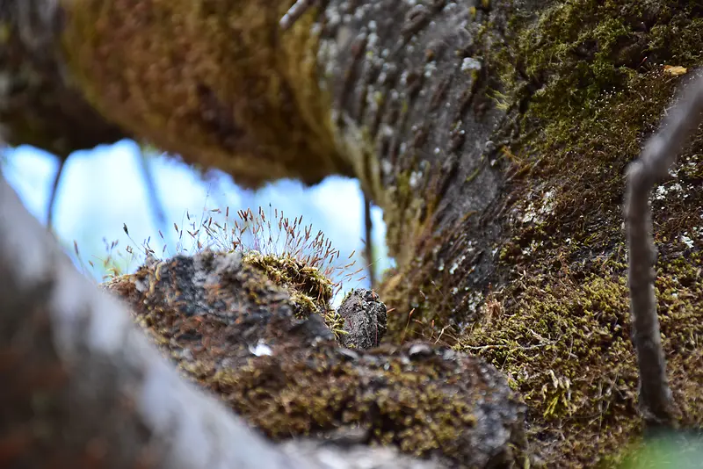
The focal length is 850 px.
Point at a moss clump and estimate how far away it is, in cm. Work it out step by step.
Location: (300, 286)
Endpoints: (249, 251), (344, 323)
Apparent size = √((344 - 249)² + (323 - 251)²) = 119 px
Real size ≈ 4.2 cm
Depth = focal length · real size / apparent size = 850 · 4.2 / 119 = 30.0 cm
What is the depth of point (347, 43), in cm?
39.4
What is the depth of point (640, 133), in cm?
28.9
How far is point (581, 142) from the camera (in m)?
0.301
